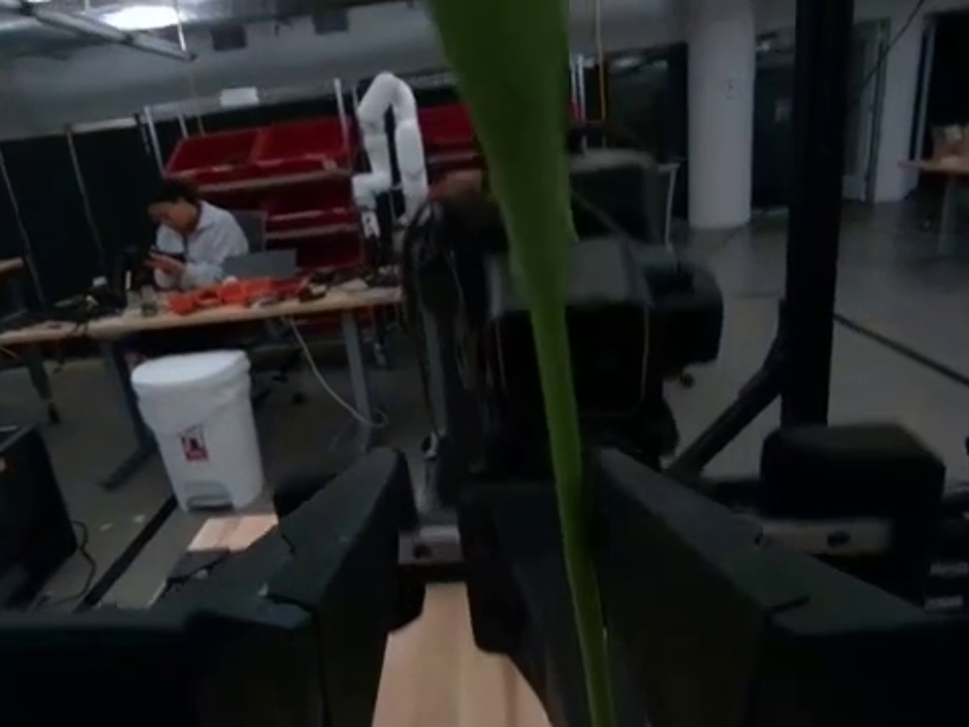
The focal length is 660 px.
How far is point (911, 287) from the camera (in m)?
4.554
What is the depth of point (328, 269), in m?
3.199
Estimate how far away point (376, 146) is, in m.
2.535
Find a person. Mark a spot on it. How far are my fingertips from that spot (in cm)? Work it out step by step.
Where the fingertips would meet: pixel (504, 483), depth ≈ 11.0 cm
Person: pixel (194, 233), depth ≈ 321.7 cm
Ahead = object depth - fingertip depth = 321.7 - 11.0 = 310.7 cm
Right of the fingertips ≈ -124.1 cm
Down from the fingertips ≈ -69.1 cm
Straight-line distance = √(ahead² + right² + down²) = √(310.7² + (-124.1)² + (-69.1)²) = 341.6 cm
